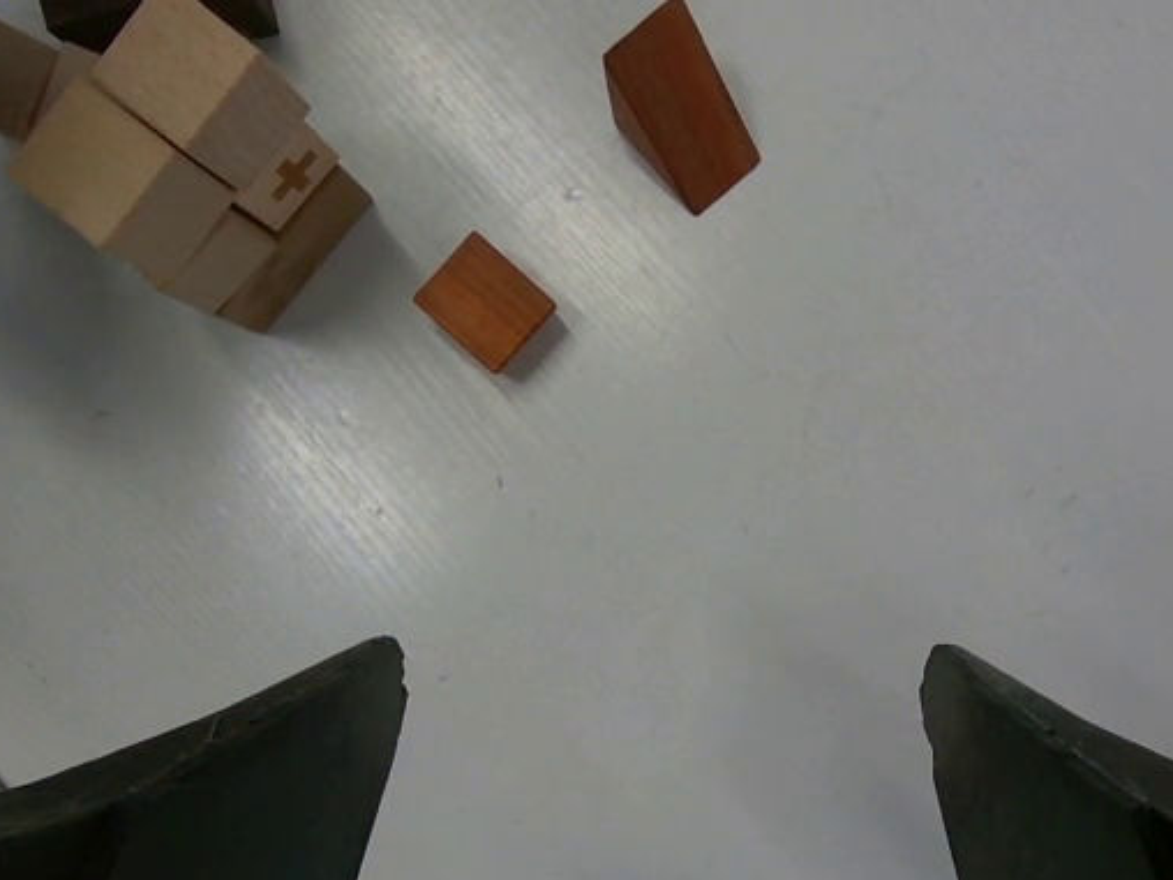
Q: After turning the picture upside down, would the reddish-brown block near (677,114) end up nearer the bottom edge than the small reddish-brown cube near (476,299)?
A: yes
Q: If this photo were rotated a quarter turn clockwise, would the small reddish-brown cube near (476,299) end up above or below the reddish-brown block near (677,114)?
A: above
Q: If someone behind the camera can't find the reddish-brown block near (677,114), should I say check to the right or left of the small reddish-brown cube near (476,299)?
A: right
